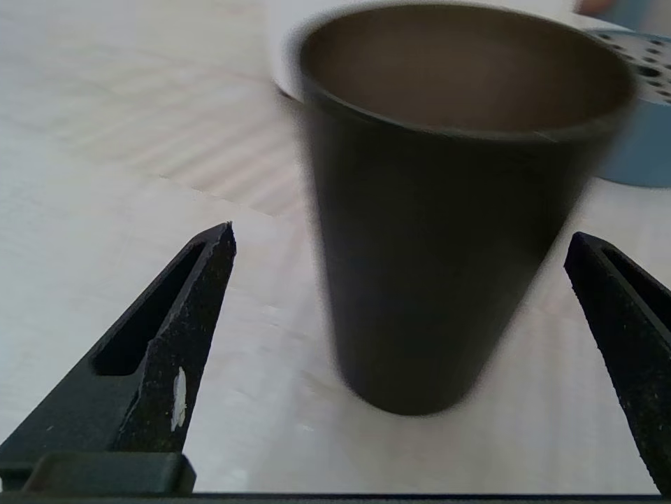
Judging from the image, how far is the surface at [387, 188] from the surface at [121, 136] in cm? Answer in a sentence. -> It comes to 30.2 cm.
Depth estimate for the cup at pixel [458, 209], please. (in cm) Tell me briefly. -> Looks like 9.9 cm.
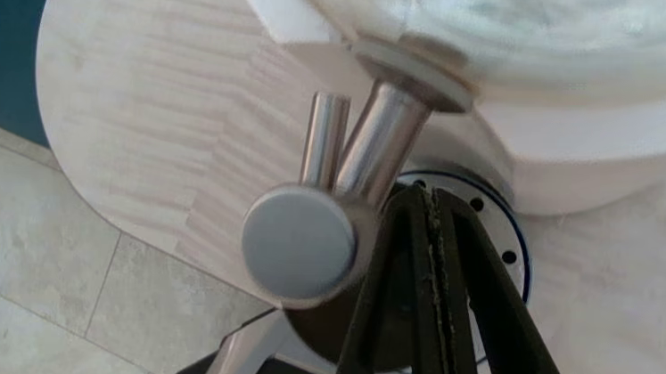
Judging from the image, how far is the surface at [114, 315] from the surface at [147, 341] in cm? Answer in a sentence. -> It comes to 10.2 cm.
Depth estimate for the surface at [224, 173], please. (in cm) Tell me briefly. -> Looks like 41.7 cm.
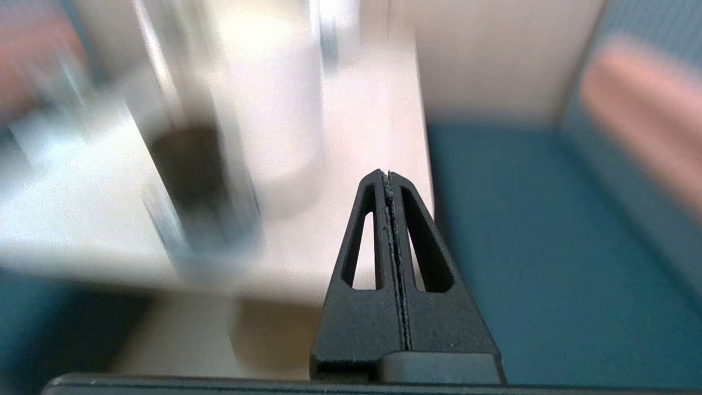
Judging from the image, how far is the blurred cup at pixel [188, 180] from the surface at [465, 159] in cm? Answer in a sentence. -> It comes to 97.9 cm.
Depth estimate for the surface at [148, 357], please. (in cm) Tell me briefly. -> Looks like 102.6 cm.
